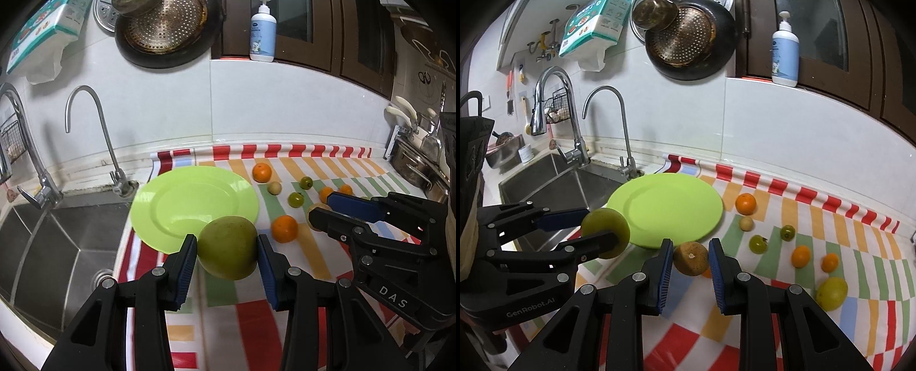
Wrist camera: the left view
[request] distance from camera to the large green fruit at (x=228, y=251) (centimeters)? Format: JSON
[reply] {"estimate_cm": 10.6}
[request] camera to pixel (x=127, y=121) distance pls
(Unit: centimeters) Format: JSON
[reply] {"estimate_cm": 34.9}
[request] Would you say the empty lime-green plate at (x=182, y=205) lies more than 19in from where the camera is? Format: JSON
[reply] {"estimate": false}
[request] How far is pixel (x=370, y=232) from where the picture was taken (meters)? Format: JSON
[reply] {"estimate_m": 0.084}
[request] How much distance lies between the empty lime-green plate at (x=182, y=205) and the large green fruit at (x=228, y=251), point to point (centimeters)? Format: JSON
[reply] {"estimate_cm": 21.0}
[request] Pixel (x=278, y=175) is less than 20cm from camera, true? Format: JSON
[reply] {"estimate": false}
